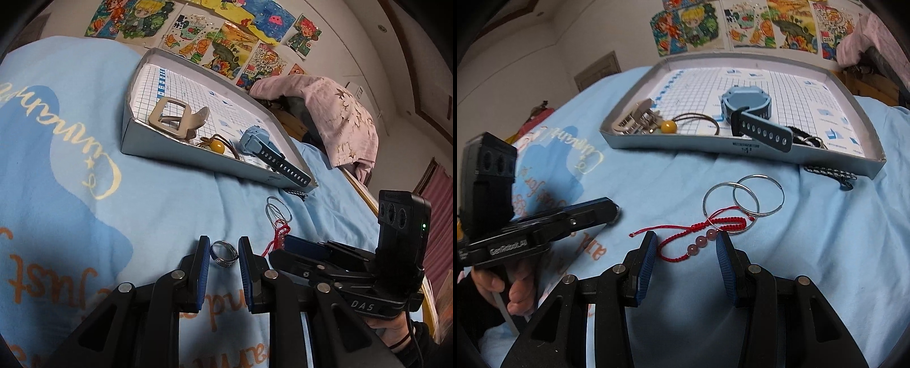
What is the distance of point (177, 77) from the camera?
10.16 inches

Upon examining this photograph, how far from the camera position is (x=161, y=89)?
0.664ft

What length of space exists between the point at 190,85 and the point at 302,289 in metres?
0.332

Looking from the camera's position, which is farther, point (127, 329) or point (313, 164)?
point (313, 164)

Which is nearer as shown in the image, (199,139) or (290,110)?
(199,139)

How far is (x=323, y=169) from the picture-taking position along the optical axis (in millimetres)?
435

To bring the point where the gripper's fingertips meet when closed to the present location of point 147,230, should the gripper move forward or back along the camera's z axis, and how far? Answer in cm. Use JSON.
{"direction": "back", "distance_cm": 3.4}

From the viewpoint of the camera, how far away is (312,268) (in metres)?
0.121

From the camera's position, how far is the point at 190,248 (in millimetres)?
104

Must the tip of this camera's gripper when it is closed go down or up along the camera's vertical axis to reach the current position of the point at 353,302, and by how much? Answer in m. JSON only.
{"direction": "down", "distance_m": 0.037}

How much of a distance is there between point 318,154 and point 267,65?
2.825ft

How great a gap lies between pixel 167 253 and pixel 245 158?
0.188 m

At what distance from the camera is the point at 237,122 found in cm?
30.3

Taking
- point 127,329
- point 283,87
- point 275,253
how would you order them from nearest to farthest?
point 127,329 → point 275,253 → point 283,87

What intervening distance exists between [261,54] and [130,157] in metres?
1.218

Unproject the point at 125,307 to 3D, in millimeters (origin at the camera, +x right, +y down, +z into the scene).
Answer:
(-39, 44, 51)

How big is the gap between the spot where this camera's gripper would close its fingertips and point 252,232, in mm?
30

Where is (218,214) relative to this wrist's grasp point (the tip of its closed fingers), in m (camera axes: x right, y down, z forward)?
(-0.004, -0.021, 0.011)

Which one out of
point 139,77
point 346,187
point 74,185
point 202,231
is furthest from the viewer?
point 346,187

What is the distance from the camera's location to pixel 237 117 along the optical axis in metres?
0.319

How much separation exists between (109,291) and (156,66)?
1.122 feet

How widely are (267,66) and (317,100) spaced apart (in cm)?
63.9

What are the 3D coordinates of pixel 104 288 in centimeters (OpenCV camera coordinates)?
(-5.8, 4.4, 6.2)

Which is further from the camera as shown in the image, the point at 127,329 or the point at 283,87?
the point at 283,87

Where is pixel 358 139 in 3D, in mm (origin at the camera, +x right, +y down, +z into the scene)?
(505, -219, 483)

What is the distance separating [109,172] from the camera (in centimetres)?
10.5

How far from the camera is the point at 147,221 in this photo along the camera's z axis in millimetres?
101
